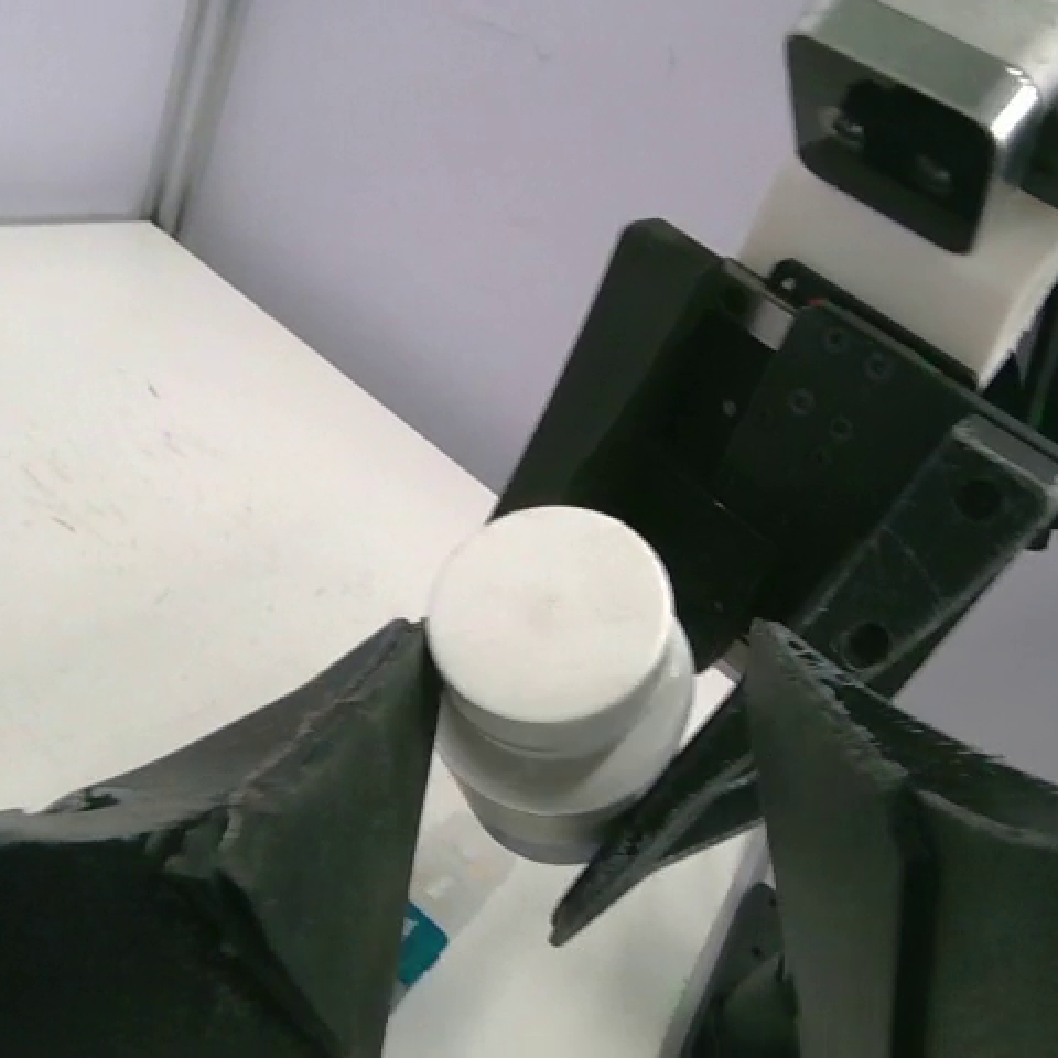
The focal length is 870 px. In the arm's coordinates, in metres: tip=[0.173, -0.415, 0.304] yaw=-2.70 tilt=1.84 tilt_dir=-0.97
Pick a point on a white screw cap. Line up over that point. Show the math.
White screw cap: pixel (552, 611)
Where the gripper would land: (592, 642)
Offset right in the image ~ -0.012 m
Offset up in the image ~ -0.011 m (measured in the arm's xy plane; from this camera angle, the point appears above the landing spot)
Image right, in the arm's axes = (cos(yaw), sin(yaw)) = (cos(-2.70), sin(-2.70)) = (-0.904, -0.427)
Image up, in the arm's axes = (-sin(yaw), cos(yaw)) = (0.427, -0.904)
Move = offset right * image right + offset up * image up = -0.012 * (-0.904, -0.427) + (-0.011) * (0.427, -0.904) = (0.006, 0.015) m
New position = tip + move = (0.173, -0.415) + (0.006, 0.015) = (0.179, -0.400) m
Distance to move = sqrt(0.006**2 + 0.015**2) = 0.016 m
Already lined up (within 0.02 m)? 0.016 < 0.02, so yes
